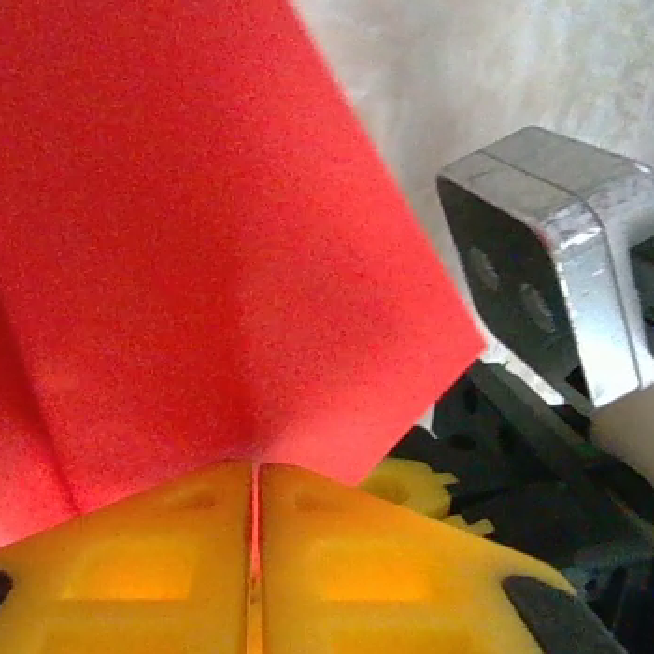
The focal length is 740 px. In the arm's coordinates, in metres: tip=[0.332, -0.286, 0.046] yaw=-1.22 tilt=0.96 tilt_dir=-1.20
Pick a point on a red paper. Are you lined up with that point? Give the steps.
Red paper: pixel (42, 150)
Going straight down, the gripper lands at: (96, 413)
Gap right in the image ≈ -0.013 m
Gap up in the image ≈ 0.048 m
Image right, in the arm's axes = (cos(yaw), sin(yaw)) = (cos(-1.22), sin(-1.22)) = (0.344, -0.939)
Image up, in the arm's axes = (-sin(yaw), cos(yaw)) = (0.939, 0.344)
Move = gap right · image right + gap up · image up = -0.013 · (0.344, -0.939) + 0.048 · (0.939, 0.344) = (0.041, 0.029) m
Goal = tip + move = (0.332, -0.286) + (0.041, 0.029) = (0.373, -0.257) m
Distance to move = √(0.041² + 0.029²) = 0.050 m
Lined up (within 0.02 m)? 0.050 ≥ 0.02, so no
